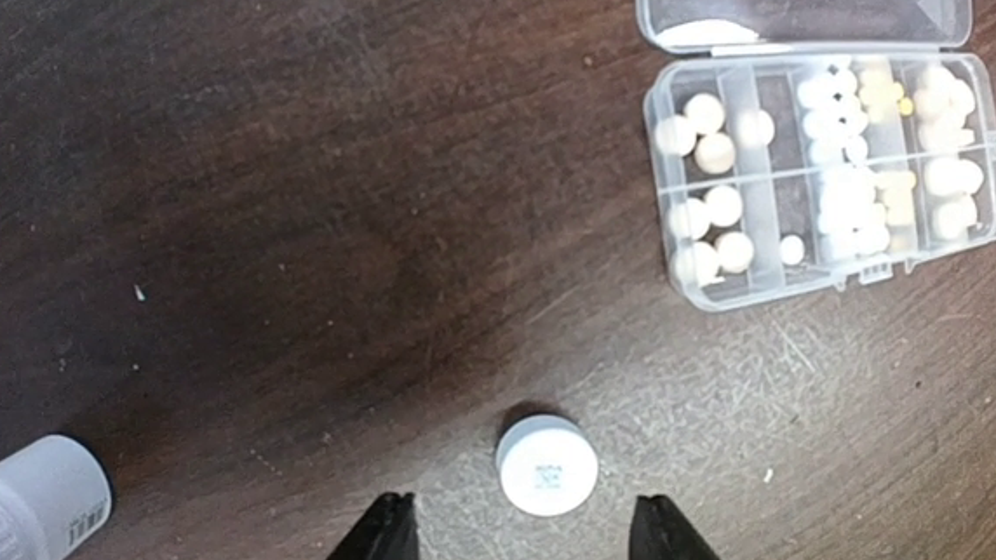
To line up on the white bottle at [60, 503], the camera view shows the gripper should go down.
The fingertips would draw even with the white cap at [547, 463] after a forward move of four centimetres.
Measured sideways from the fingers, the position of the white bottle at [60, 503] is thirteen centimetres to the left.
